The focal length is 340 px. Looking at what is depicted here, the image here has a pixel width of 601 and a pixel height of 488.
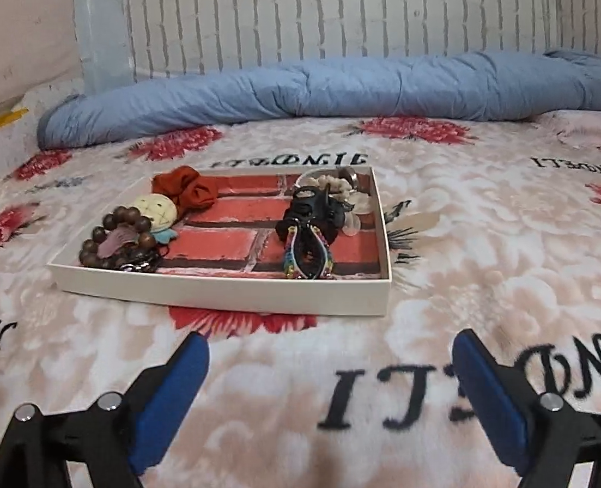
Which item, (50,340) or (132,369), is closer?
(132,369)

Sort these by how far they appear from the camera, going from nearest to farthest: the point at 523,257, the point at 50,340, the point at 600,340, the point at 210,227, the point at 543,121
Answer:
1. the point at 600,340
2. the point at 50,340
3. the point at 523,257
4. the point at 210,227
5. the point at 543,121

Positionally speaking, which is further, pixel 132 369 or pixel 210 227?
pixel 210 227

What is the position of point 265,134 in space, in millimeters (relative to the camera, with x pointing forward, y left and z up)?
(725, 82, 244)

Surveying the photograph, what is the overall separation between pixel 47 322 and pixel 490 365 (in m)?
0.350

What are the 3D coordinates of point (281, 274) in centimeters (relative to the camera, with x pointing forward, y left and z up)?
(29.5, 1.6, -2.7)

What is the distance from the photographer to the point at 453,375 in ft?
0.614

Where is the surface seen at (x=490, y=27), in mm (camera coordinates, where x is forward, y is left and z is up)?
(959, -726, 857)

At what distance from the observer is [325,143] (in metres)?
0.614

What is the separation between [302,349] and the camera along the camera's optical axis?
0.734 ft

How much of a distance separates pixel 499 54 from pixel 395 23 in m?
0.449

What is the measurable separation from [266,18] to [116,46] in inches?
26.88

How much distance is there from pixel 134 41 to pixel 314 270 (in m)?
1.440

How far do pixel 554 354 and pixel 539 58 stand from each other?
3.185ft

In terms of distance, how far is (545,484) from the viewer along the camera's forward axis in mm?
37

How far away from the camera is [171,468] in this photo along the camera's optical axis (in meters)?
0.146

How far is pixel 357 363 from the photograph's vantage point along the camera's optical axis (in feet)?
0.684

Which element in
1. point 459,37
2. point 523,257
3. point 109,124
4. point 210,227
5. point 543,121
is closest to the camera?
point 523,257

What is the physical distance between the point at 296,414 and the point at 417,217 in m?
0.262

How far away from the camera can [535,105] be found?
69.1 cm

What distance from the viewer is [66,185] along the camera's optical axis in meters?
0.603

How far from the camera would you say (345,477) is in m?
0.138

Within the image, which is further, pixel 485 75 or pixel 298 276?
pixel 485 75
